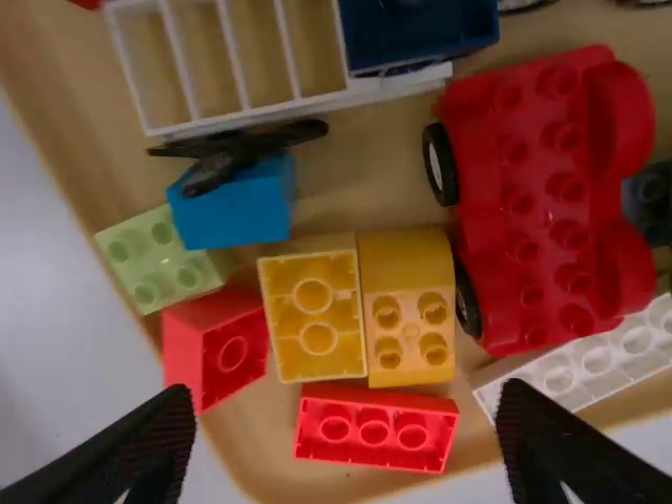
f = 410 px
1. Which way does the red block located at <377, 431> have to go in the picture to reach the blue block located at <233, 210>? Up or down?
up
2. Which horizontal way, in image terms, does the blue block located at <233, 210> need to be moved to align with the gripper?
right
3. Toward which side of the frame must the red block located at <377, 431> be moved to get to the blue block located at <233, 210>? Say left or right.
left
